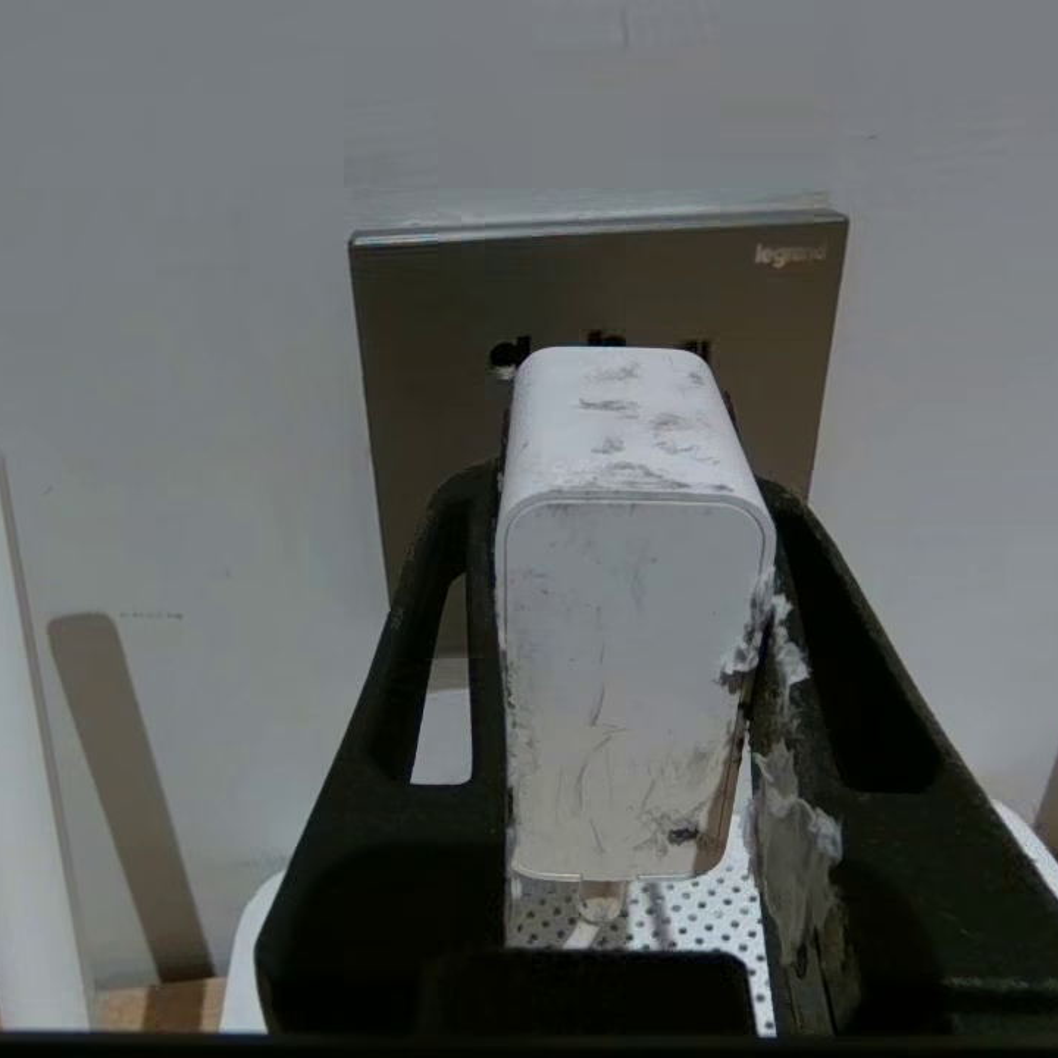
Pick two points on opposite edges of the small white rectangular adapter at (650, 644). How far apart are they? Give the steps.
Real size ≈ 2.4 cm
Edges: (498, 644), (758, 644)
Apparent size = 758 - 498 = 260 px
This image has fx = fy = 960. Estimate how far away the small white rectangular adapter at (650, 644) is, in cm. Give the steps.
Depth = focal length * real size / apparent size = 960 * 2.4 / 260 = 8.9 cm
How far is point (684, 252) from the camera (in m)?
0.154
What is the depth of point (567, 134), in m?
0.152
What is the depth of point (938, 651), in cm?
22.2
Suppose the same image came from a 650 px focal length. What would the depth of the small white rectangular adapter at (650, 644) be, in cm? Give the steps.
Depth = focal length * real size / apparent size = 650 * 2.4 / 260 = 6.0 cm
